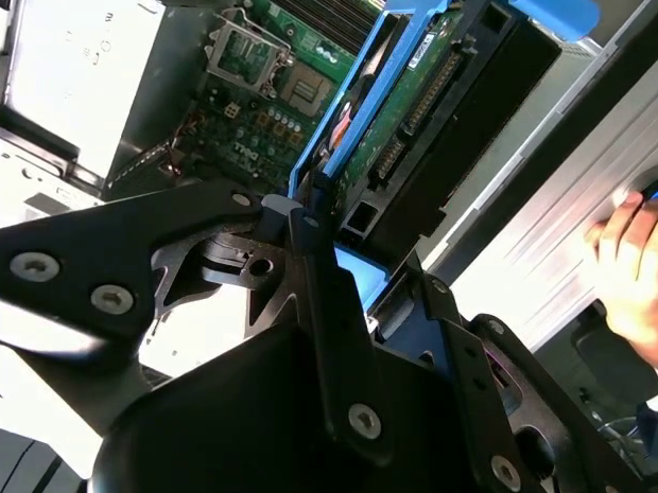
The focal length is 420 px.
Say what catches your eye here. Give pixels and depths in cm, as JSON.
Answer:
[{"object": "disk", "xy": [431, 99], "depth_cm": 11.5}]

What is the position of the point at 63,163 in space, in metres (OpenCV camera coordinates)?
(-0.187, -0.058, 0.290)

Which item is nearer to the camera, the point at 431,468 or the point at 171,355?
the point at 431,468

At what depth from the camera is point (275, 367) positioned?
76 millimetres

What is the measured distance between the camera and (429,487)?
6.8 centimetres

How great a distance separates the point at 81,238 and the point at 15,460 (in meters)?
1.338

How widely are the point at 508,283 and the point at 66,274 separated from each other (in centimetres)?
52.4

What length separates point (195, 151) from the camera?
433mm

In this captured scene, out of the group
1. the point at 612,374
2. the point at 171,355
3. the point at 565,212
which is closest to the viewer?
the point at 565,212

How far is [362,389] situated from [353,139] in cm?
9.8

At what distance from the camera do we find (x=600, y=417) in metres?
1.641

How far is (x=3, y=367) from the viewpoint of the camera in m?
0.064

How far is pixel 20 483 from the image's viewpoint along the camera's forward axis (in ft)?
3.298

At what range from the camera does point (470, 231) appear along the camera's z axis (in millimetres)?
295

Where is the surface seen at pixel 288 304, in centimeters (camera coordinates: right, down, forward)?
(-0.9, 1.3, 9.7)

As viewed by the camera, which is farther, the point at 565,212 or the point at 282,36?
the point at 565,212

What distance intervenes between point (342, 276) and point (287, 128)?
1.143 ft

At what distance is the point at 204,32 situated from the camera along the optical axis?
34.9cm
